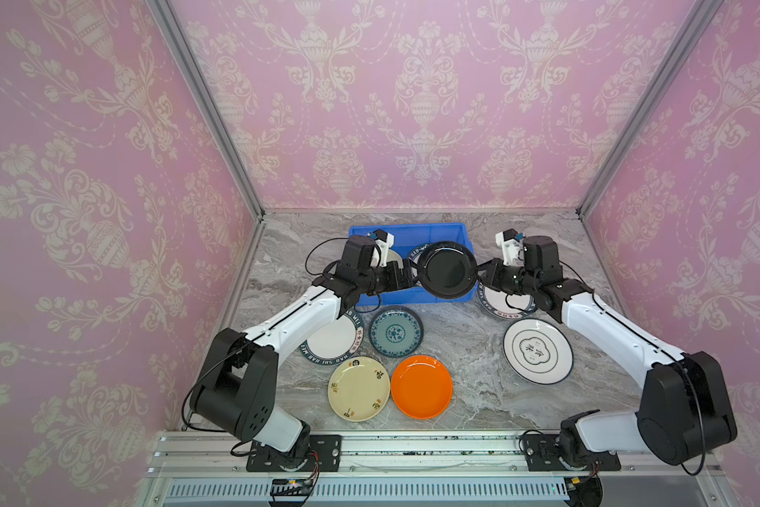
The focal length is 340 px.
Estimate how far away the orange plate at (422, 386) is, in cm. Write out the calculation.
Endpoints: (399, 364), (444, 409)
Real size: about 14.8 cm
Apparent size = sqrt((444 - 399)^2 + (409 - 364)^2) = 64 px
Distance = focal length * real size / apparent size = 340 * 14.8 / 64 = 78.6 cm
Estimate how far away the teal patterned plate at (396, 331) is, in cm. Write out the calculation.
Endpoints: (384, 354), (408, 308)
Real size: about 14.2 cm
Apparent size = sqrt((408 - 384)^2 + (354 - 308)^2) = 52 px
Distance = focal length * real size / apparent size = 340 * 14.2 / 52 = 92.8 cm
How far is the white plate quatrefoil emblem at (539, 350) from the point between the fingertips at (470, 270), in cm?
29.2
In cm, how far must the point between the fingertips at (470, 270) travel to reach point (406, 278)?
18.5
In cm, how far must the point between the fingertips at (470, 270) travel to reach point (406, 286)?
18.7
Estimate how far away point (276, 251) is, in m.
1.13
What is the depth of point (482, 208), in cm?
127.6
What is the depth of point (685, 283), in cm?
83.5
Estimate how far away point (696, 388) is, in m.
0.46
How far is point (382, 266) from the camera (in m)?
0.79
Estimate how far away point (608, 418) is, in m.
0.57
